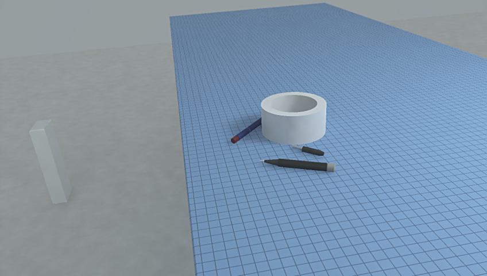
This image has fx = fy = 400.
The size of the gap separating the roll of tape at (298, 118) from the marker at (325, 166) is 0.06 m.
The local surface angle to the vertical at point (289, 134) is 0°.
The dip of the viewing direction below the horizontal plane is 26°.
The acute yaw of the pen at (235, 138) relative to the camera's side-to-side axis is 57°.
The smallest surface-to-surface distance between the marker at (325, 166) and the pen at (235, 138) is 0.07 m.
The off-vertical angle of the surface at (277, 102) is 0°.
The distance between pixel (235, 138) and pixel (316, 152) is 0.13 m.
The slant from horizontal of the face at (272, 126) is 90°.
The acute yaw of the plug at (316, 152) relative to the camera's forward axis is 54°.
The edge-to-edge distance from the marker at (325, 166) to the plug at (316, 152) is 0.03 m.
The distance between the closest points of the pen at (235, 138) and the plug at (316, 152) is 0.09 m.
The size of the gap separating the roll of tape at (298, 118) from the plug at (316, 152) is 0.01 m.
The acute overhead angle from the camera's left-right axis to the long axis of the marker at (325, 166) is 17°.
